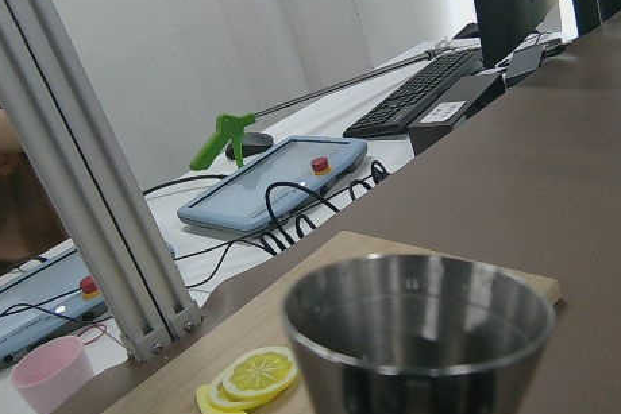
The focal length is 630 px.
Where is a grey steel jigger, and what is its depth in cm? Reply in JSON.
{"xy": [416, 349], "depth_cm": 12.3}
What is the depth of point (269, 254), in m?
0.862
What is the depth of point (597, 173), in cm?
63.3
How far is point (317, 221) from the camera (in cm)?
91.8
